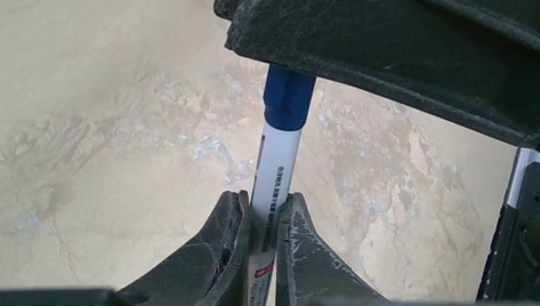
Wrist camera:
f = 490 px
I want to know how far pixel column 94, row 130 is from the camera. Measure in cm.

Around 44.0 cm

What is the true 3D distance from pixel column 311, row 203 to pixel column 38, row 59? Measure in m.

Around 0.286 m

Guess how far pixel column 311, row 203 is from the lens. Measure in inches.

Around 18.0 in

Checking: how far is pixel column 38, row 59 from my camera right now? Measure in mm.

Around 461 mm

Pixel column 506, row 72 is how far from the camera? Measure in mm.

Around 121 mm

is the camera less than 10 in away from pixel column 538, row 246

No

